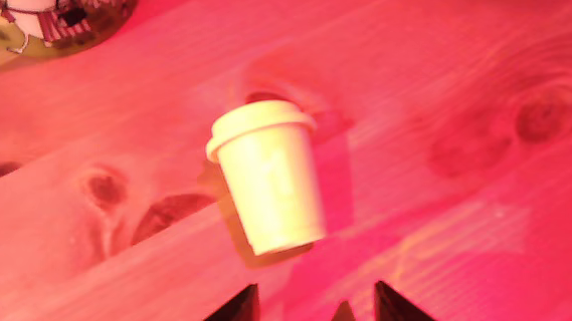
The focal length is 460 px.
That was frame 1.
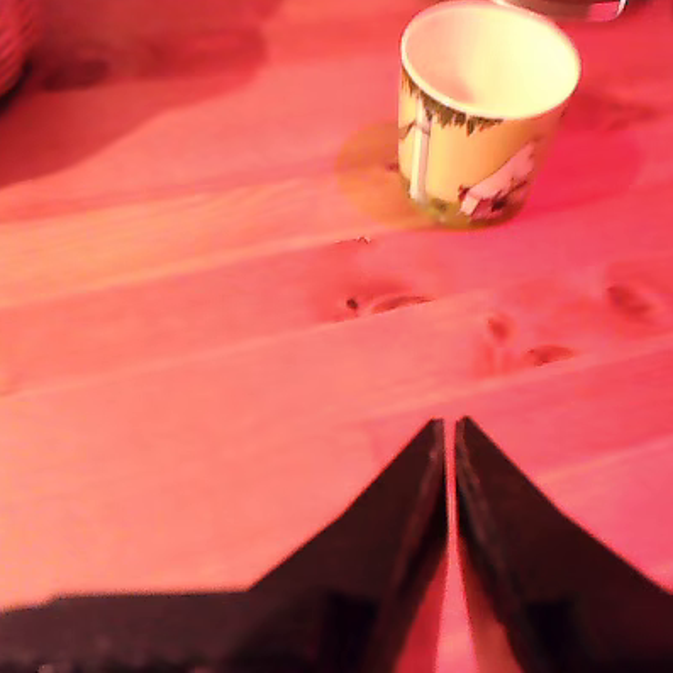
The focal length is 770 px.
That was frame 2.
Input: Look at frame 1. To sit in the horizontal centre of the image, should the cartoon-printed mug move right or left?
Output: right
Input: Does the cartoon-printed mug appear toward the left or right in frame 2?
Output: right
